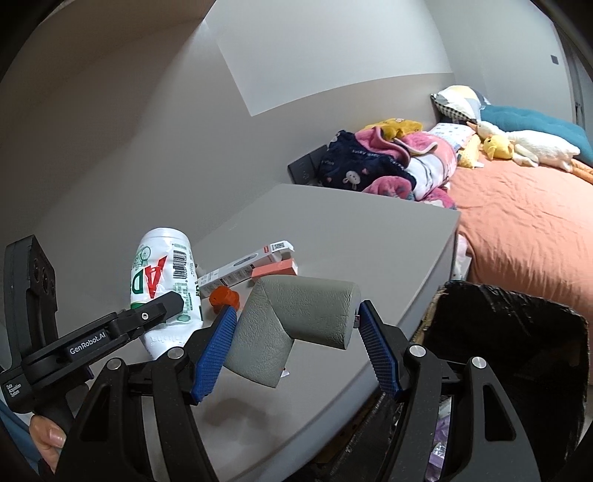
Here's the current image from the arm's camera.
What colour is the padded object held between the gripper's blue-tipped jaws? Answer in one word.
Grey
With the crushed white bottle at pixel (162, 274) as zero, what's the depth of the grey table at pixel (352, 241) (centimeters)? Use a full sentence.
Measured from the camera, the grey table at pixel (352, 241) sits behind the crushed white bottle at pixel (162, 274) by 17.8 centimetres.
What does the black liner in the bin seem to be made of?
Thin plastic
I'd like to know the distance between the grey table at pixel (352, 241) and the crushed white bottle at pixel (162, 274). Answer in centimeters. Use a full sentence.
Going straight from the grey table at pixel (352, 241) to the crushed white bottle at pixel (162, 274) covers 26.1 centimetres.
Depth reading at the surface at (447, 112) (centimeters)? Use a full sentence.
The surface at (447, 112) lies at roughly 114.4 centimetres from the camera.
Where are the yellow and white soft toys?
The soft toys are on the bed with the orange-pink cover.
